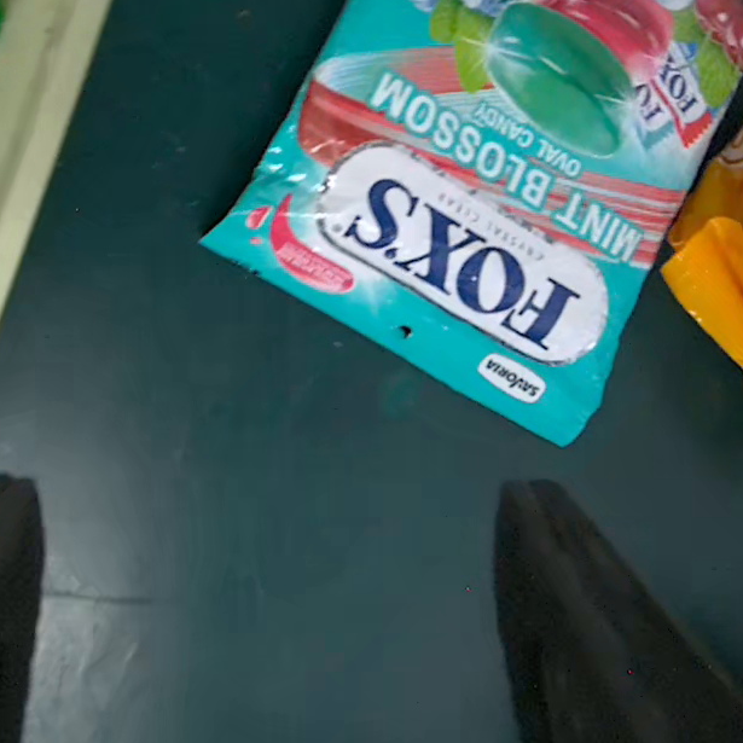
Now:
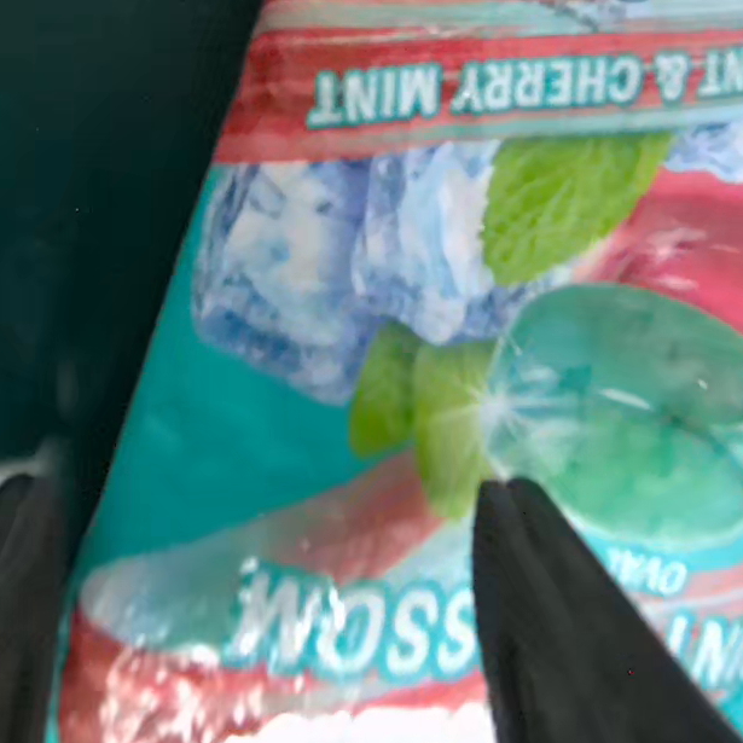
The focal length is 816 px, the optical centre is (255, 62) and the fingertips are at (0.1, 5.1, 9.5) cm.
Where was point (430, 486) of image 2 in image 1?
[461, 70]
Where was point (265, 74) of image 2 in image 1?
out of view
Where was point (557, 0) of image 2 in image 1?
out of view
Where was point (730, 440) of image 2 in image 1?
[604, 103]
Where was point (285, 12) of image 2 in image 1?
out of view
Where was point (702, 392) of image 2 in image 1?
[589, 73]
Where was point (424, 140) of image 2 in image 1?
out of view
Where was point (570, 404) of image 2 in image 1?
[526, 58]
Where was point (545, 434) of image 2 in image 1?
[513, 68]
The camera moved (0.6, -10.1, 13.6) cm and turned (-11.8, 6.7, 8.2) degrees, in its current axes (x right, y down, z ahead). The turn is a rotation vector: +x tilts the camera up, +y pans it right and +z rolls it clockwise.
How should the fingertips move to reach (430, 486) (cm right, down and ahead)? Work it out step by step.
Same point in image 1: (461, 70)
Lens distortion: small
Corrected for the turn = (461, 70) rotated by (11.8, -6.7, -8.2) degrees = (352, -121)
Shift in y = -121 − 486 = -607 px
Pixels from centre = -121 − 62 = -183 px
Depth = (focal length × move down − pixels from centre × move ahead) / shift = (816 × (-10.1) − (-183) × 13.6) / (-607) = (-8241.6 − (-2488.8)) / (-607) = -5752.8 / (-607) = 9.5 cm
Right of the camera ≈ 2.0 cm
Down from the camera ≈ 4.6 cm
Offset = (right, down, depth) − fingertips = (2.0, 4.6, 9.5) − (0.1, 5.1, 9.5) = (1.9, -0.5, 0.0) cm
Would closing now pinch that exact spot? yes
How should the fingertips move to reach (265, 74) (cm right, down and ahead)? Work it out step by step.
Same point in image 1: out of view, so can't triangulate
Estimated depth ≈ 8.7 cm
Right of the camera = (x − centre x) × depth / focal length = (265 − 255) × 8.7 / 816 = 0.1 cm
Down from the camera = (y − centre y) × depth / focal length = (74 − 62) × 8.7 / 816 = 0.1 cm
Offset = (right, down, depth) − fingertips = (0.1, 0.1, 8.7) − (0.1, 5.1, 9.5) = (0.0, -5.0, -0.8) cm
Would closing now pinch that exact spot? no
